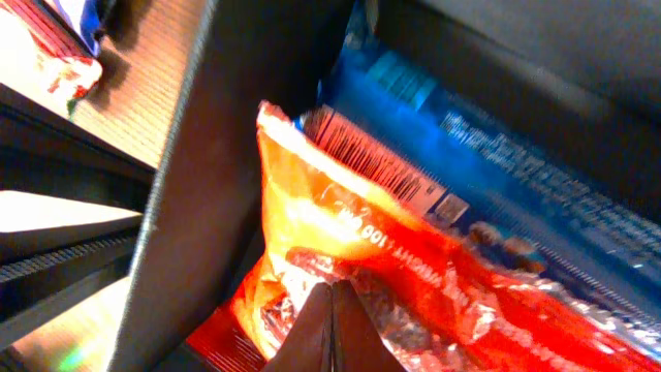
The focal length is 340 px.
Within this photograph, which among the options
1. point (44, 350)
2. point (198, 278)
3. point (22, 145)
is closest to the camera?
point (22, 145)

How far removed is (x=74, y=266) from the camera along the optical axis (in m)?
0.100

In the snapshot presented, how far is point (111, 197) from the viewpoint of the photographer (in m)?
0.093

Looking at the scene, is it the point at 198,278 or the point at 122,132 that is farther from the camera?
the point at 122,132

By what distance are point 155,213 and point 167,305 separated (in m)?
0.048

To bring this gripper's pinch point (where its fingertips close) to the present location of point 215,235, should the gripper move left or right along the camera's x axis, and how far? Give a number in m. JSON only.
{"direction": "left", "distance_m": 0.038}

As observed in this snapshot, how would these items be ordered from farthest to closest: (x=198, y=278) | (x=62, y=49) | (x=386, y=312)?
(x=62, y=49)
(x=198, y=278)
(x=386, y=312)

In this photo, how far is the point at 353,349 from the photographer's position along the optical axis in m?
0.062

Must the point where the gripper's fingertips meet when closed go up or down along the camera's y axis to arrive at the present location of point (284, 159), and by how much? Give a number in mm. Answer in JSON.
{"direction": "up", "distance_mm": 42}

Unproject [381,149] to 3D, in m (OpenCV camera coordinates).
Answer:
(0.017, -0.011, 0.103)

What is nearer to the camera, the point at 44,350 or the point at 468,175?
the point at 468,175

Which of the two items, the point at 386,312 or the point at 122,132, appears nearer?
the point at 386,312

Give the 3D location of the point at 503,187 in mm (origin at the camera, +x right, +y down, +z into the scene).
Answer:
(55, 1, 105)

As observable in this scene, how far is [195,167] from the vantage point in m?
0.083

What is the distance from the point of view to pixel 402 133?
0.345 feet

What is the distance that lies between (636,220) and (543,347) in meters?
0.049

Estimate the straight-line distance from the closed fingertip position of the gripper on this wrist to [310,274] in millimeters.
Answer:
11

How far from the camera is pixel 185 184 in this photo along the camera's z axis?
0.275 ft

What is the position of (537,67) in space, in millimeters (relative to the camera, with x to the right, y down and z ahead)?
(68, -38, 108)

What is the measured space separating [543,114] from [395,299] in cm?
7.8

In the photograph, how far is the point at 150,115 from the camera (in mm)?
176

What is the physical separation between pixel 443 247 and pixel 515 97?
0.059m

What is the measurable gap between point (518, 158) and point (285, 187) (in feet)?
0.248

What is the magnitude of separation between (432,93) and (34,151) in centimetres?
11.1

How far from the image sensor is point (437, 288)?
0.313ft

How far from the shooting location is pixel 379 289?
9.8 cm

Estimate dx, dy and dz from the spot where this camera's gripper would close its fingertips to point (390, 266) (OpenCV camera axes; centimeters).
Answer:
(1.8, -1.2, 0.0)
